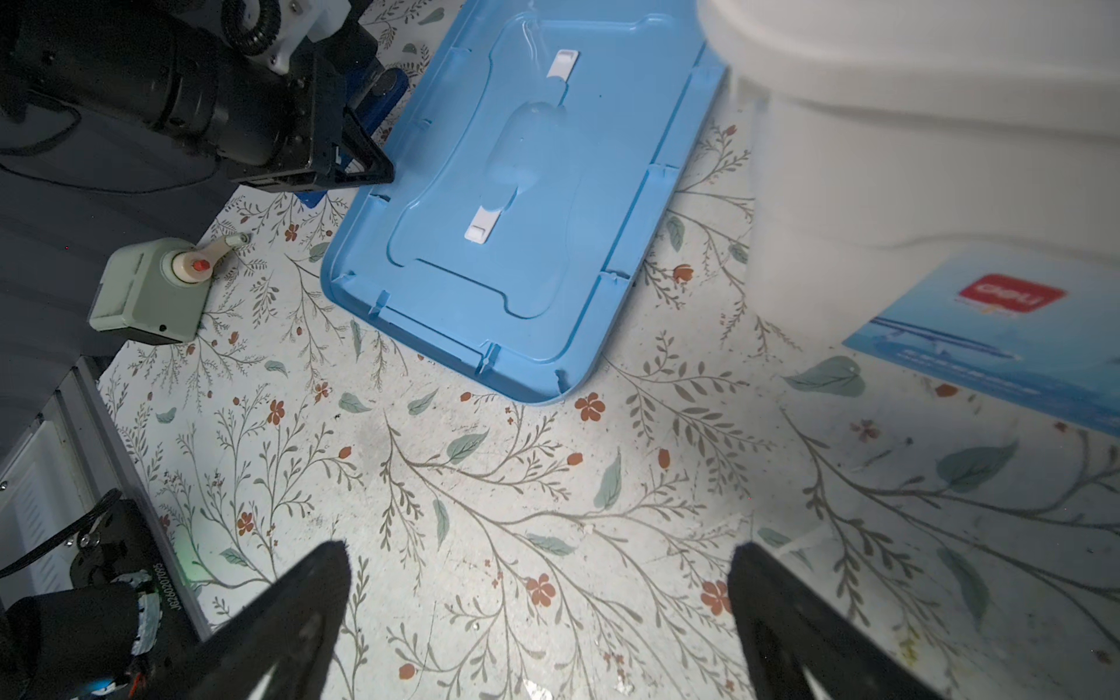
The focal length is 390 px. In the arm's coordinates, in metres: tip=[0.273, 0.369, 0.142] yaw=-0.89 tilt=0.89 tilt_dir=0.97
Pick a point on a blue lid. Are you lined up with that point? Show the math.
Blue lid: pixel (557, 154)
Where the gripper would land if lowered straight down: (616, 533)
Error right in the image ~ -0.023 m
Error up in the image ~ 0.239 m
Image right, in the arm's axes = (cos(yaw), sin(yaw)) = (cos(-0.89), sin(-0.89)) = (0.629, -0.777)
Image up, in the arm's axes = (-sin(yaw), cos(yaw)) = (0.777, 0.629)
Move = error right * image right + error up * image up = -0.023 * (0.629, -0.777) + 0.239 * (0.777, 0.629) = (0.171, 0.168) m
New position = tip + move = (0.273, 0.369) + (0.171, 0.168) = (0.444, 0.537) m
Length of the move = sqrt(0.171**2 + 0.168**2) = 0.240 m
Lined up (within 0.02 m)? 0.240 >= 0.02, so no
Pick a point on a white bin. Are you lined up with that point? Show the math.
White bin: pixel (935, 95)
Where the gripper would land if lowered straight down: (616, 533)
Error right in the image ~ 0.076 m
Error up in the image ~ 0.063 m
Image right, in the arm's axes = (cos(yaw), sin(yaw)) = (cos(-0.89), sin(-0.89)) = (0.629, -0.777)
Image up, in the arm's axes = (-sin(yaw), cos(yaw)) = (0.777, 0.629)
Move = error right * image right + error up * image up = 0.076 * (0.629, -0.777) + 0.063 * (0.777, 0.629) = (0.097, -0.019) m
New position = tip + move = (0.273, 0.369) + (0.097, -0.019) = (0.370, 0.350) m
Length of the move = sqrt(0.097**2 + (-0.019)**2) = 0.099 m
Lined up (within 0.02 m)? 0.099 >= 0.02, so no
